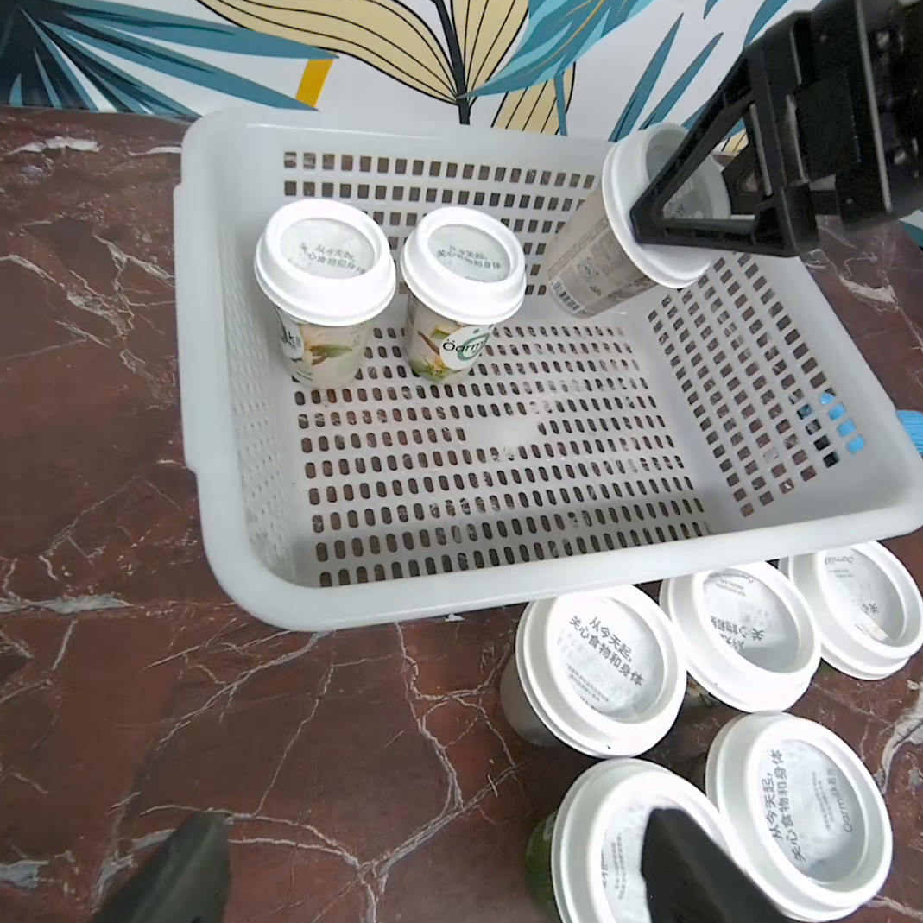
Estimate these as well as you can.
**Question:** Which item is narrower across in real life, the white basket @ [673, 437] or the yogurt jar @ [323, 268]?
**Answer:** The yogurt jar

**Question:** Which way across the photo must the white basket @ [673, 437] be dragged so that it reaches the yogurt jar @ [323, 268]? Answer right or left.
**Answer:** Left

**Question:** Is the 50 millimeters finger gap too small to fit the lid @ [461, 254]? Write 1 for yes and 0 for no.
**Answer:** 1

